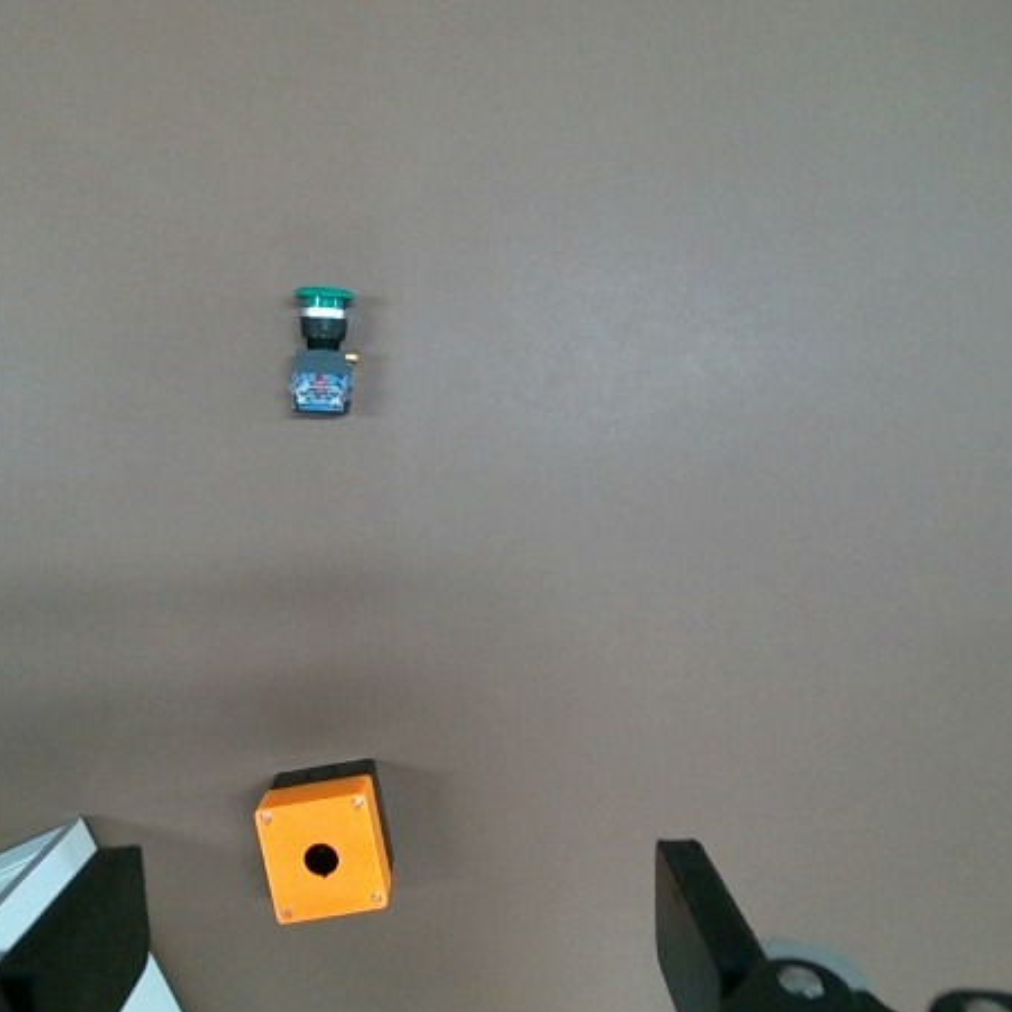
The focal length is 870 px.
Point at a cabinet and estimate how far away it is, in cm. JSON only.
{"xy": [326, 842], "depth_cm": 54.7}
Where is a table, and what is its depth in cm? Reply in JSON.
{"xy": [402, 943], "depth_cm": 62.3}
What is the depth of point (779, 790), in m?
0.608
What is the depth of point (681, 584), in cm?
59.1
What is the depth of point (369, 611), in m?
0.594
